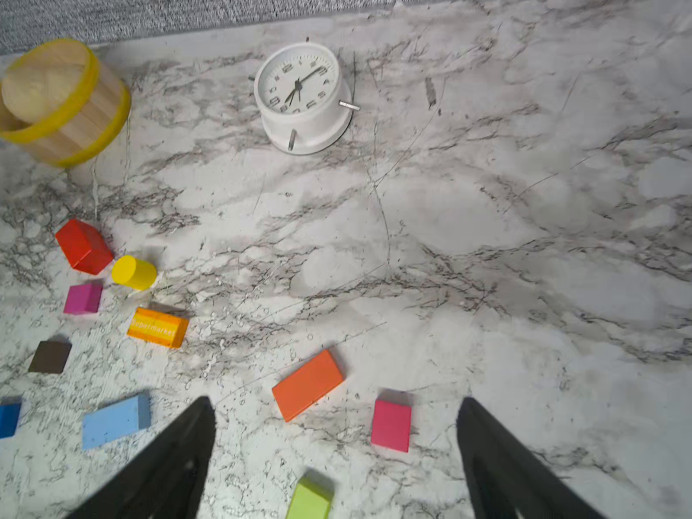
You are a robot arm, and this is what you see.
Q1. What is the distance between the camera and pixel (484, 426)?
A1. 8.1 centimeters

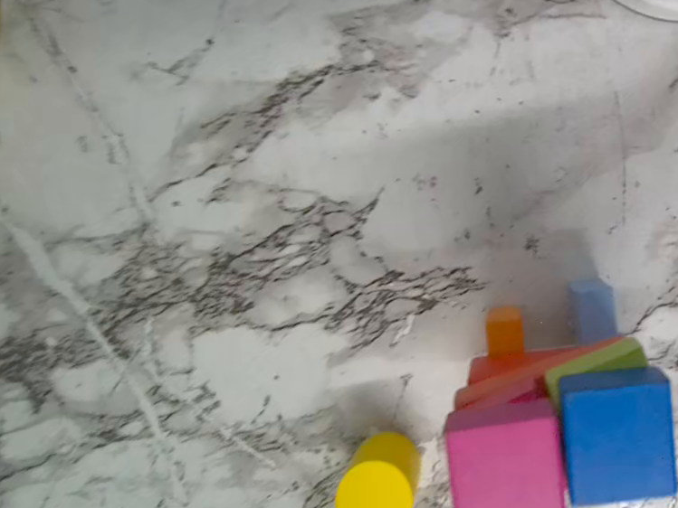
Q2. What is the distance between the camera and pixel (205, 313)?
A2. 28.8 centimeters

